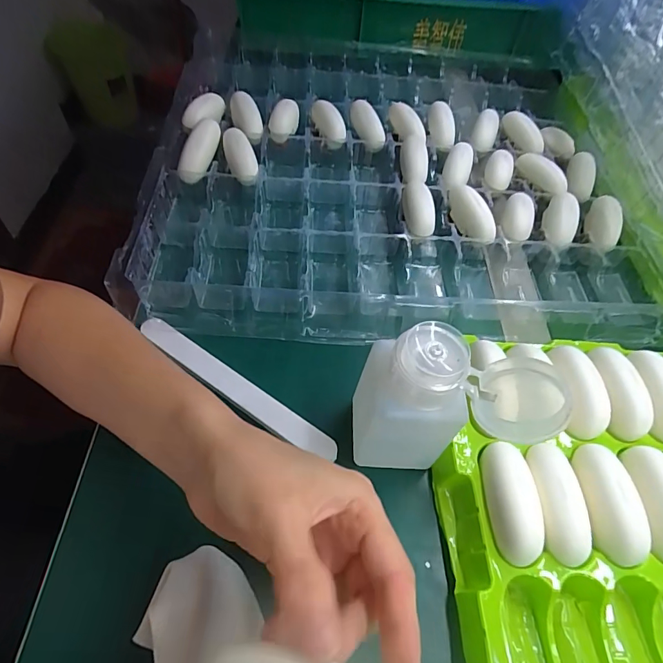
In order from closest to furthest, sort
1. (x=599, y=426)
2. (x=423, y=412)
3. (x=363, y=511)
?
(x=363, y=511), (x=423, y=412), (x=599, y=426)

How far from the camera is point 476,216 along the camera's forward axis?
386 mm

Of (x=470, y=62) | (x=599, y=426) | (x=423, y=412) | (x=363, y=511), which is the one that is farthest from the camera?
(x=470, y=62)

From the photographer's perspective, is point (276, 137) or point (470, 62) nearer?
point (276, 137)

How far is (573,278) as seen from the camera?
1.325ft

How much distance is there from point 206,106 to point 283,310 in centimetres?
25.5

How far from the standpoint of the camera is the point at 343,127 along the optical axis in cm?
45.2

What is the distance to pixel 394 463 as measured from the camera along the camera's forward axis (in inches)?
10.68

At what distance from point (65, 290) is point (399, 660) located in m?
0.294

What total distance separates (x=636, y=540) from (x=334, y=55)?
619 mm

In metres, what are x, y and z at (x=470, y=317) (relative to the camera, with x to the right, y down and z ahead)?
(0.119, -0.011, 0.368)

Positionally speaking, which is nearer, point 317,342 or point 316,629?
point 316,629

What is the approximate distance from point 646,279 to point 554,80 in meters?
0.394

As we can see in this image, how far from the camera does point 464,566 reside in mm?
238

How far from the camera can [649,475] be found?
254 millimetres

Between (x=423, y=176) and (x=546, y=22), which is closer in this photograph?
(x=423, y=176)

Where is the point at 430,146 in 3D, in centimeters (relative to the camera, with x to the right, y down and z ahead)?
(10.6, -19.6, 46.9)

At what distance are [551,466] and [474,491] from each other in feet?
0.154

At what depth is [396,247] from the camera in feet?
1.254

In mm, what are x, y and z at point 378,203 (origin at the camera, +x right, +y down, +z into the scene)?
(46, -125, 429)

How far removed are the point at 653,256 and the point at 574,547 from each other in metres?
0.288

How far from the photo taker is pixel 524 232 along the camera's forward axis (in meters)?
0.378

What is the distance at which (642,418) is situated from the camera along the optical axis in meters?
0.275
